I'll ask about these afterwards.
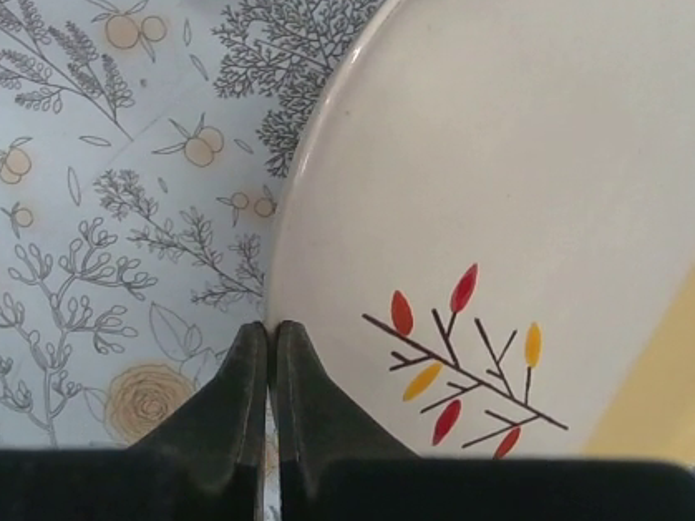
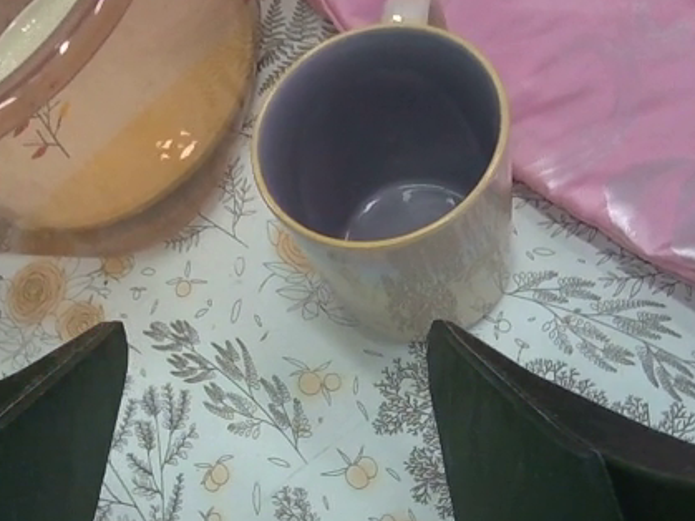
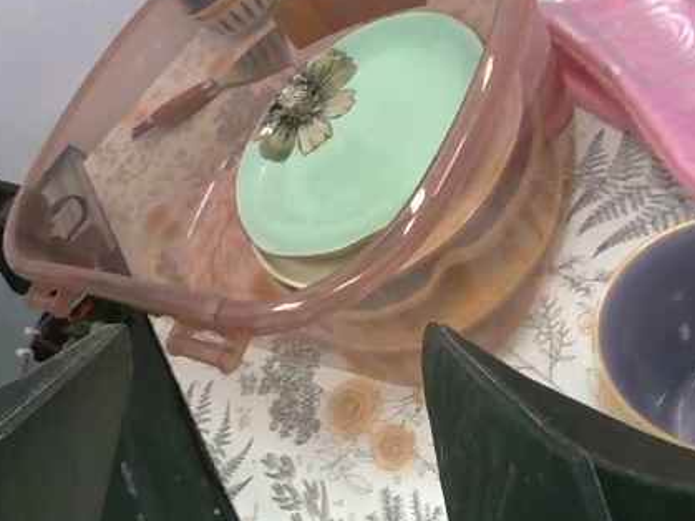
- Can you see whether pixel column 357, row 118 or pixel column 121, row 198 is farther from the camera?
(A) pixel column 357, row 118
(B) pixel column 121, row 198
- (B)
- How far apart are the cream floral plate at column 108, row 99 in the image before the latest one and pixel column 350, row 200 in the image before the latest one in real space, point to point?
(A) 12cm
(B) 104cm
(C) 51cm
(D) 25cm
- (A)
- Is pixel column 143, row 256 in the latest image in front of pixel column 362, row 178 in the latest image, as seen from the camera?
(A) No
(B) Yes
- (A)
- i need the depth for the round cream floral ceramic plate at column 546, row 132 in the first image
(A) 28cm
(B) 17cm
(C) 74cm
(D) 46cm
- (B)
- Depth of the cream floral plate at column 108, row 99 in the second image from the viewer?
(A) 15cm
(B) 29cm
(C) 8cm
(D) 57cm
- (B)
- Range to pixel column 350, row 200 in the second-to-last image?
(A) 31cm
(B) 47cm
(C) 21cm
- (A)
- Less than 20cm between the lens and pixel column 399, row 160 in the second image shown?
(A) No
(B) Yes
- (A)
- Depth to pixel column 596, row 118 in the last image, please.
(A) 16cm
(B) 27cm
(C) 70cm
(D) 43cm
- (D)
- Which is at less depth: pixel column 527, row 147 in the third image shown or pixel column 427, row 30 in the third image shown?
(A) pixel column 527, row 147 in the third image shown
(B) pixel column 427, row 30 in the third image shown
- (A)
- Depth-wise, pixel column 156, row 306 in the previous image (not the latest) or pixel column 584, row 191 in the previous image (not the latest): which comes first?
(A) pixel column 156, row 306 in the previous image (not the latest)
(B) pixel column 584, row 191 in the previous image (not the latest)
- (B)
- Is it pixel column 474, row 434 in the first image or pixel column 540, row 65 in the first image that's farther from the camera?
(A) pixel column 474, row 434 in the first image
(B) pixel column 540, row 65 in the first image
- (A)
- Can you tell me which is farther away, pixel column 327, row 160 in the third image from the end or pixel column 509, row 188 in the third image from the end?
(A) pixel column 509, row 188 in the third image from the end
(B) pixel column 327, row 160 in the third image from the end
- (A)
